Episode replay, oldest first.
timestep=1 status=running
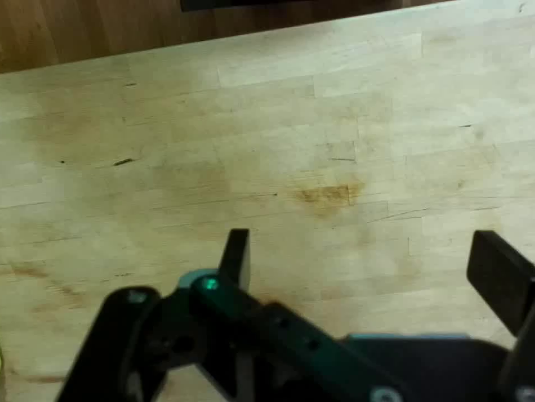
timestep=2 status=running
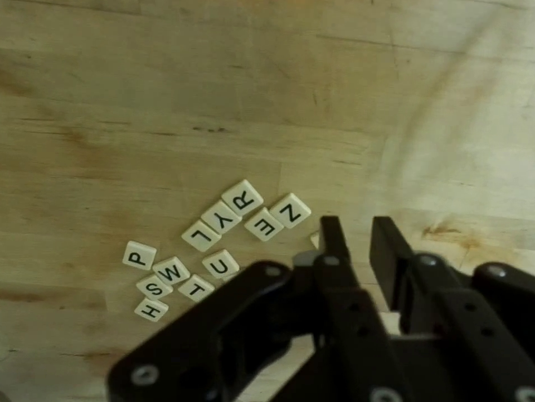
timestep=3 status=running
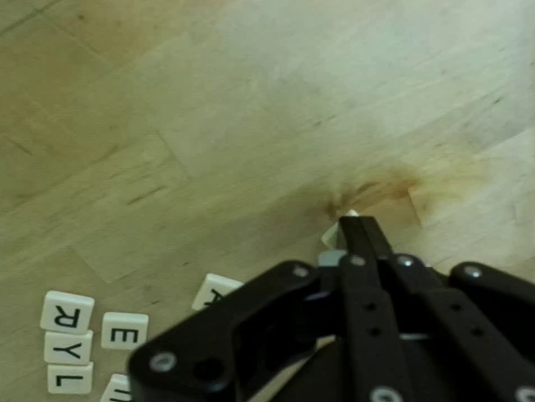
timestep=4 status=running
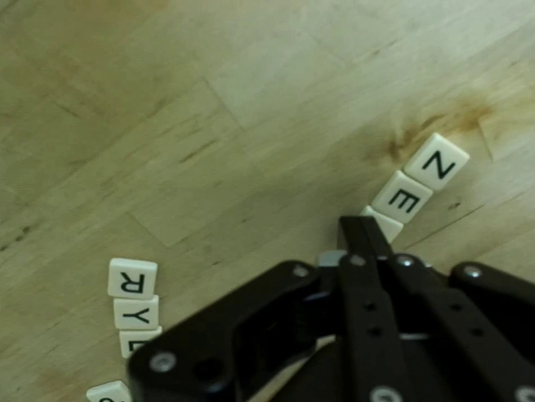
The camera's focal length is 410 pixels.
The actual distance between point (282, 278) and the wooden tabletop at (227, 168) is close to 2 inches.
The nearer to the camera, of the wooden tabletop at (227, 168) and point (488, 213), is the wooden tabletop at (227, 168).
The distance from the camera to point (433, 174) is 6 inches.
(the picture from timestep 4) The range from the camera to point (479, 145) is 6 inches.
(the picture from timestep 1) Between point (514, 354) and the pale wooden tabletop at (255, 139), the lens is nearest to point (514, 354).
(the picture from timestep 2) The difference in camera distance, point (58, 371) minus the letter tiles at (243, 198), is 4 inches.
